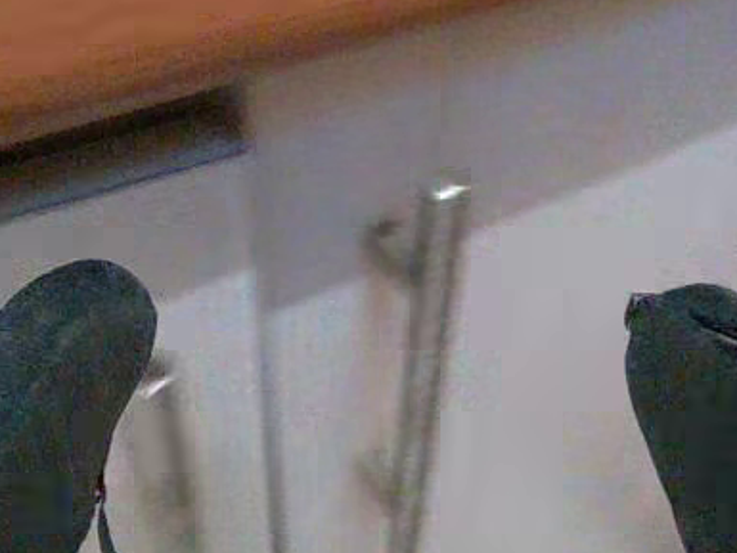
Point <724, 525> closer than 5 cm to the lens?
No
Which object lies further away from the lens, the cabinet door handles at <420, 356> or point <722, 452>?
cabinet door handles at <420, 356>
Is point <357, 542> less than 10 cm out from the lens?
No
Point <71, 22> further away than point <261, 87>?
No
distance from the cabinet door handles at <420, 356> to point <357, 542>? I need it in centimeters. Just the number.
11.4
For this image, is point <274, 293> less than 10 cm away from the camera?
No
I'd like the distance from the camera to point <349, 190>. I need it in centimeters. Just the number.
17.0
